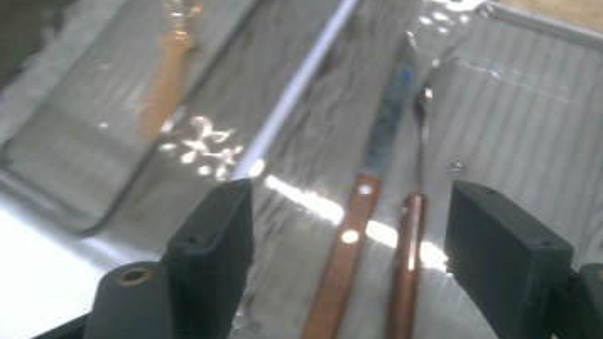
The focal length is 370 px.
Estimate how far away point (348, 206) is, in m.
0.209
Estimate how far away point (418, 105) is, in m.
0.229
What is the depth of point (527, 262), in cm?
6.8
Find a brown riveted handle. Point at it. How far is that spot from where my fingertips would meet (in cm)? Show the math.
Where the fingertips would meet: pixel (346, 202), depth ≈ 11.2 cm
Brown riveted handle: pixel (318, 338), depth ≈ 18.2 cm
Forward = object depth - fingertip depth = 18.2 - 11.2 = 7.0 cm
Right of the fingertips ≈ -0.8 cm
Down from the fingertips ≈ 7.2 cm
Distance = sqrt(forward^2 + right^2 + down^2) = sqrt(7.0^2 + (-0.8)^2 + 7.2^2) = 10.1 cm
